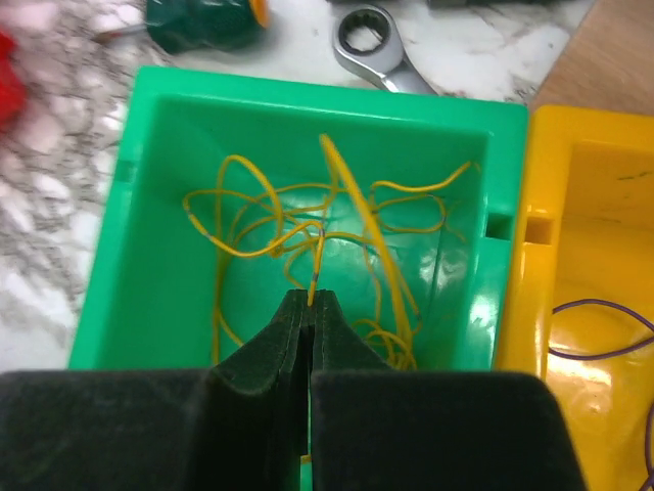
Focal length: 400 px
**Question:** distance from camera to the spot at pixel <171, 234>? A rough figure will do.
**Answer:** about 15 cm

**Question:** Range to the spot at pixel <638, 175>? A rough figure will do.
**Answer:** about 12 cm

**Question:** Depth to the spot at pixel <494, 360>, please. A rough figure will do.
**Answer:** about 10 cm

